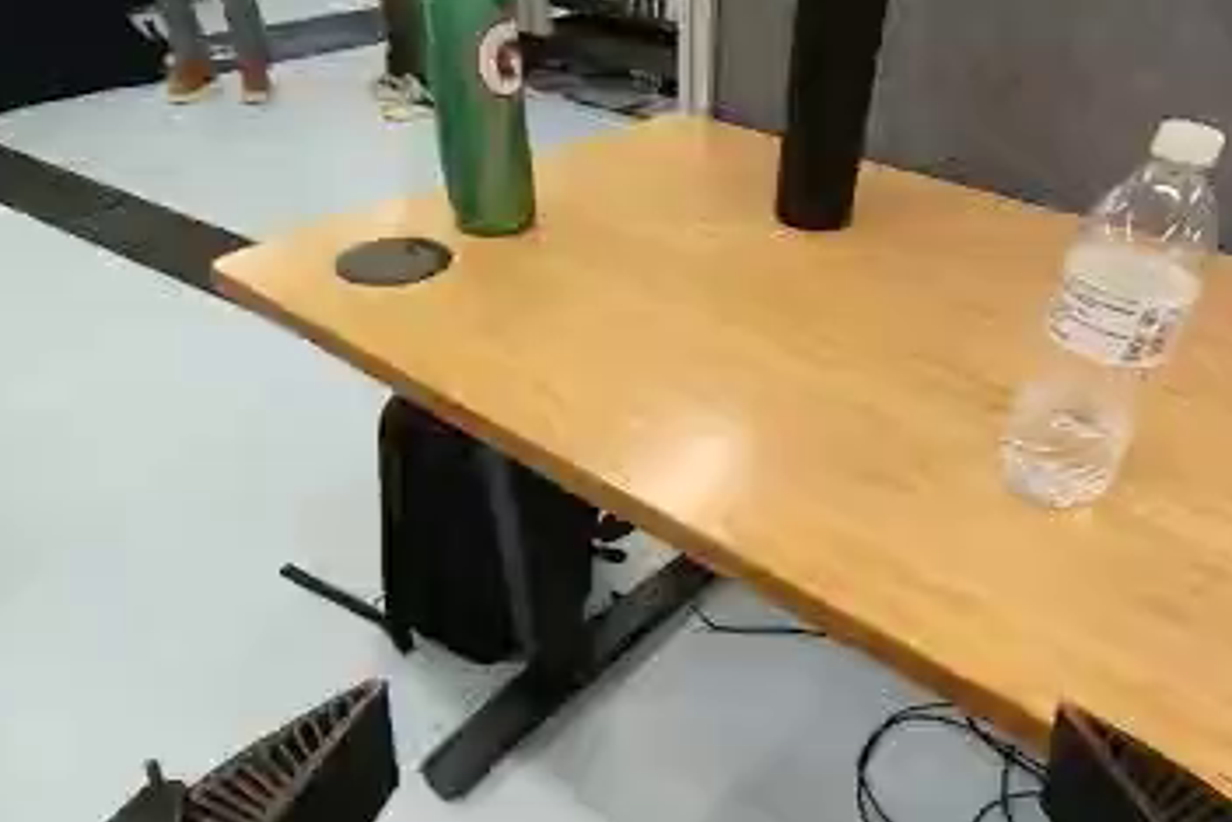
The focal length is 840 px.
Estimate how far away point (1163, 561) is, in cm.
42.7
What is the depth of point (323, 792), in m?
0.15
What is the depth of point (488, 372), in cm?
55.2
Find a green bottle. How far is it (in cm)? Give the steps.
Position in the image: (484, 152)
Edges: (427, 86), (520, 72)
Span in the image = √((520 − 427)² + (86 − 72)²) = 94 px
Real span ≈ 7.2 cm
Depth = focal length × real span / span in the image = 840 × 7.2 / 94 = 64.3 cm
